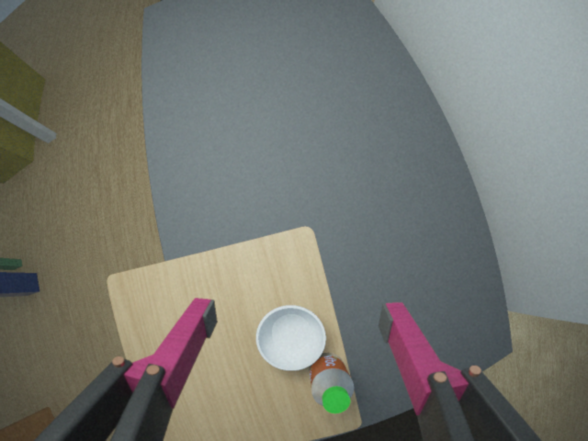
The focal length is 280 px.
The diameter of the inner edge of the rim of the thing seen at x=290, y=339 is 83 millimeters.
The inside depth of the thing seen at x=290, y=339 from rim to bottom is 33 millimeters.
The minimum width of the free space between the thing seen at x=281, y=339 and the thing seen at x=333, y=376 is 6 millimeters.
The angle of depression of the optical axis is 81 deg.
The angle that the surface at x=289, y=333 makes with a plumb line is 90 deg.
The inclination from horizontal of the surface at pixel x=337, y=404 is 0 deg.
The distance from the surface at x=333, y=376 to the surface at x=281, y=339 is 102 millimeters.
